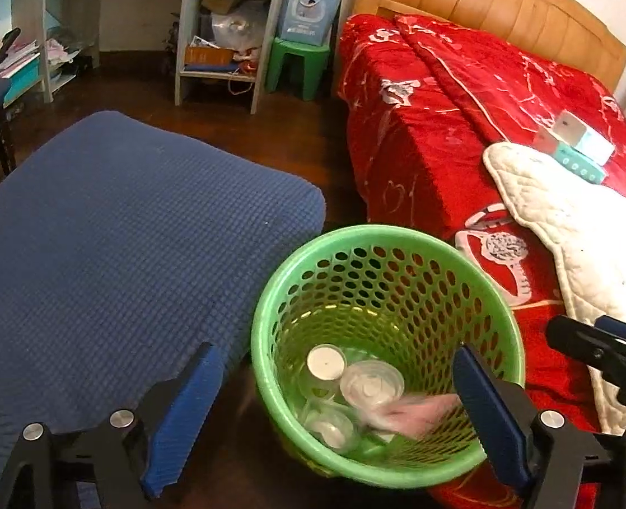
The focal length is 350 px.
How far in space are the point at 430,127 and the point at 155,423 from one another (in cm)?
68.1

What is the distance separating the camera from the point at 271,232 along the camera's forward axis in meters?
0.362

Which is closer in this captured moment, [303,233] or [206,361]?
[206,361]

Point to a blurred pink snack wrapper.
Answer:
[417,412]

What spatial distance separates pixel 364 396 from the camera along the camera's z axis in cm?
40.3

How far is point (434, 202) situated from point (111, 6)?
201.7 centimetres

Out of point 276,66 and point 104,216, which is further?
point 276,66

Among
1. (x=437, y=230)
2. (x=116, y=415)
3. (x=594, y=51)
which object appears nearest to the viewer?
(x=116, y=415)

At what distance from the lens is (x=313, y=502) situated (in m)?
0.535

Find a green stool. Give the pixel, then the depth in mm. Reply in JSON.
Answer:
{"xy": [300, 49], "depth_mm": 1366}

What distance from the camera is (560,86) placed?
3.921 ft

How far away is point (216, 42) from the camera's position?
121.2 centimetres

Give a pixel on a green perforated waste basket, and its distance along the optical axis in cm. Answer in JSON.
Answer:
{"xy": [280, 297], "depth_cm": 32.0}

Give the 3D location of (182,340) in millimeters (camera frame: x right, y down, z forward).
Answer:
(-109, 71, 266)

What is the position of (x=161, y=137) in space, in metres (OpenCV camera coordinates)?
(-0.216, -0.164, 0.436)

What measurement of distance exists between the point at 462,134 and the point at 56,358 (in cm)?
70.3

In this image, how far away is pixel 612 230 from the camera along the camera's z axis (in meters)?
0.369

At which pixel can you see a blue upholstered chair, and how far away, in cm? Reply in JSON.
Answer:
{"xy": [101, 258], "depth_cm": 29.3}

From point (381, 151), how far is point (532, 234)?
1.432 ft

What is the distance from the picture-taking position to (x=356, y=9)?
1315mm

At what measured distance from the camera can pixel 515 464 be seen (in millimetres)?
60
